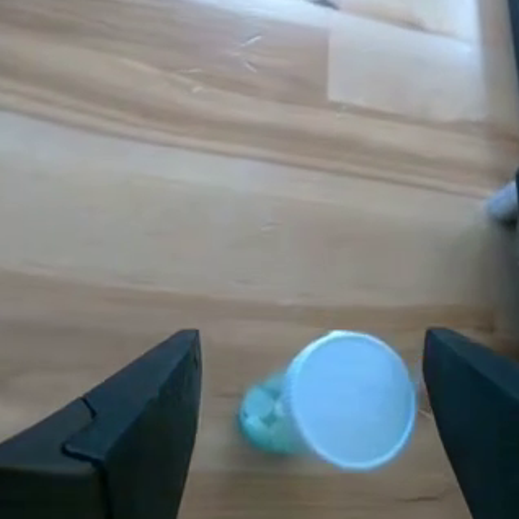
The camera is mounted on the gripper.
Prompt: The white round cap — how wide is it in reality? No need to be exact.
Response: Around 3 cm.

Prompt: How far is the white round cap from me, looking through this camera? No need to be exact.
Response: Around 10 cm.

